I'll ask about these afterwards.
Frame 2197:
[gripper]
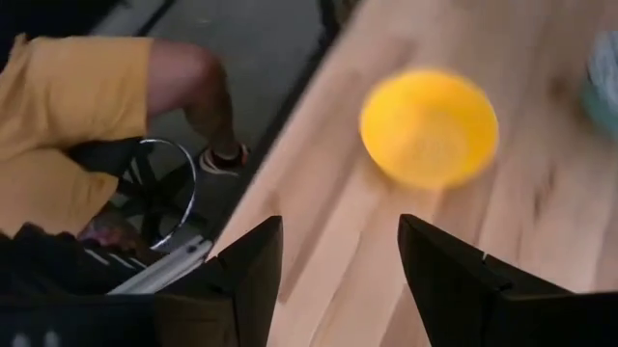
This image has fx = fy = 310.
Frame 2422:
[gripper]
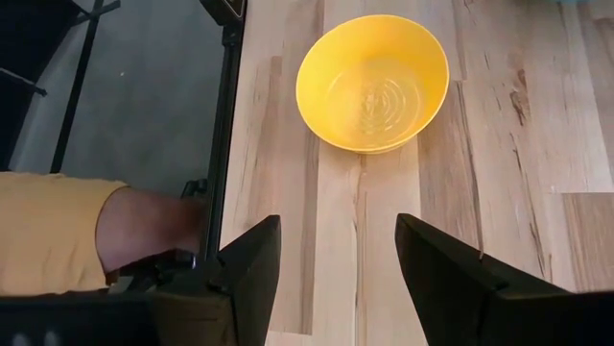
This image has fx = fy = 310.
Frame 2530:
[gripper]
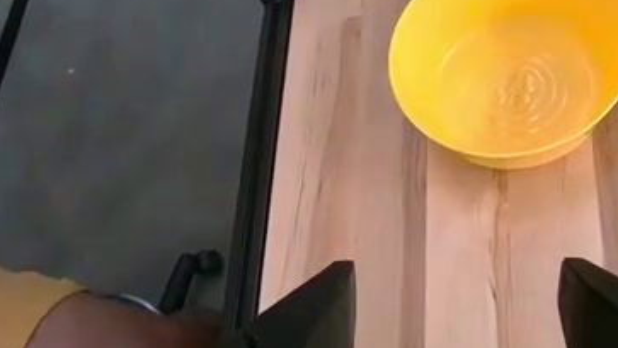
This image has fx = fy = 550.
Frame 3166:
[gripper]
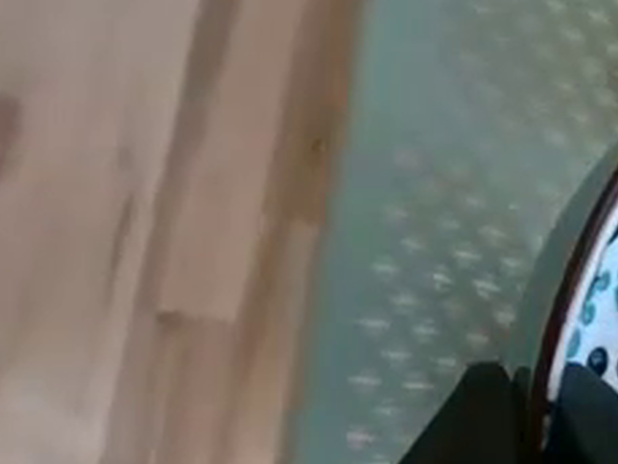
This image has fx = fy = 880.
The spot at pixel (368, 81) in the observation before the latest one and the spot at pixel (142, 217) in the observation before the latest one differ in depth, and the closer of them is the spot at pixel (368, 81) in the observation before the latest one.
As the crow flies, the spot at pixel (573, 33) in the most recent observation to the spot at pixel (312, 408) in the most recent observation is fourteen centimetres.
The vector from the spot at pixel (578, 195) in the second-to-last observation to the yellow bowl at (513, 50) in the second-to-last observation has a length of nine centimetres.
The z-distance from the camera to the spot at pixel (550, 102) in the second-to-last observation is twenty-eight centimetres.
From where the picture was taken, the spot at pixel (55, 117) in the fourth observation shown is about thirty-seven centimetres away.
